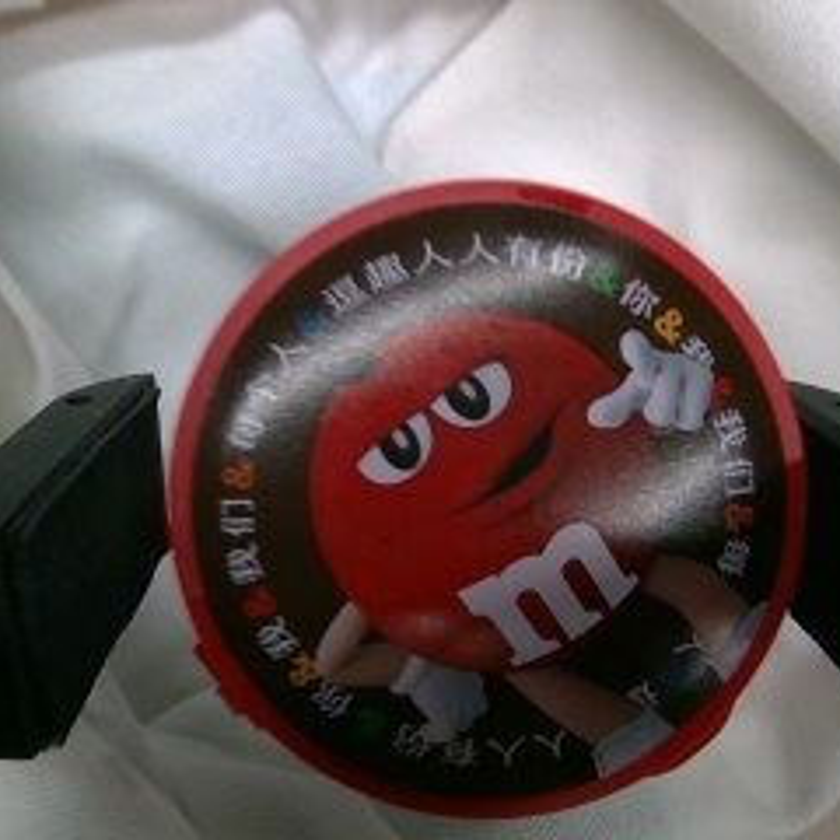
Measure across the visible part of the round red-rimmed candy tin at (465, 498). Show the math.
Real size ≈ 5.8 cm
Opposite edges: (173, 498), (803, 498)
Size in the image = 803 − 173 = 630 px
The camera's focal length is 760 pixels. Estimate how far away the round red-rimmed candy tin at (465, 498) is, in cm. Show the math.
Distance from the camera = focal length × real size ÷ size in the image = 760 × 5.8 ÷ 630 = 7.0 cm
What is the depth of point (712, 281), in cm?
7.1
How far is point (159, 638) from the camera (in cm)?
12.3
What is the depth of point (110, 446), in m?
0.082
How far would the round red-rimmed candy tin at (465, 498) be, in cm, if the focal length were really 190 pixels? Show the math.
Distance from the camera = focal length × real size ÷ size in the image = 190 × 5.8 ÷ 630 = 1.7 cm
